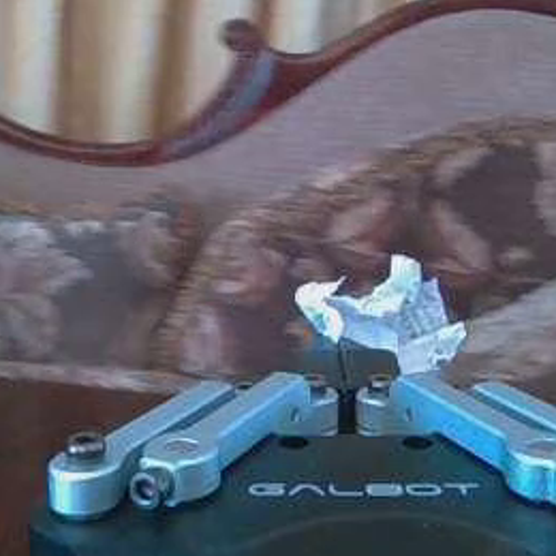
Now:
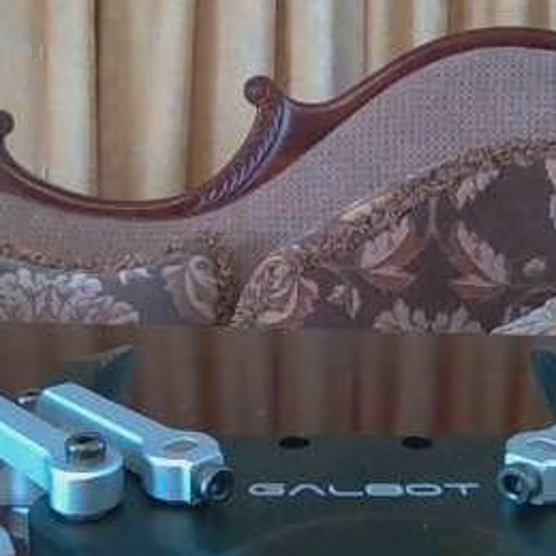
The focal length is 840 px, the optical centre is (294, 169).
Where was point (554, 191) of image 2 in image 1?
[545, 176]
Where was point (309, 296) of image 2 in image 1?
[271, 267]
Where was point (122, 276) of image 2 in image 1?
[74, 228]
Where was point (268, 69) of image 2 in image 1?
[250, 10]
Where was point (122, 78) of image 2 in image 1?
[94, 3]
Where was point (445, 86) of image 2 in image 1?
[438, 47]
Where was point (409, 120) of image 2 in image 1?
[396, 82]
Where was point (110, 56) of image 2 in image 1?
out of view
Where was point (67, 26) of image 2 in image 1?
out of view
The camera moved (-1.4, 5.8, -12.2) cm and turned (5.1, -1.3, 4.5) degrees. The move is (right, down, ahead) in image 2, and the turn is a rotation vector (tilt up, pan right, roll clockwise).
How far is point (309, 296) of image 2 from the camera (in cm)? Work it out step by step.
Match in image 1: (271, 267)
Lens distortion: small
Corrected for the turn = (271, 267) rotated by (-5.1, 1.3, -4.5) degrees = (301, 344)
Parallax in y = 344 - 296 = 48 px
Pixels from centre = 344 - 169 = 175 px
Depth = (focal length × move down - pixels from centre × move ahead) / parallax = (840 × 5.8 - 175 × (-12.2)) / 48 = (4872 - (-2135)) / 48 = 7007 / 48 = 146.0 cm
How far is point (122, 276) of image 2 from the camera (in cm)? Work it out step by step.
Match in image 1: (74, 228)
Lens distortion: small
Corrected for the turn = (74, 228) rotated by (-5.1, 1.3, -4.5) degrees = (100, 320)
Parallax in y = 320 - 276 = 44 px
Pixels from centre = 320 - 169 = 151 px
Depth = (focal length × move down - pixels from centre × move ahead) / parallax = (840 × 5.8 - 151 × (-12.2)) / 44 = (4872 - (-1842.2)) / 44 = 6714.2 / 44 = 152.6 cm
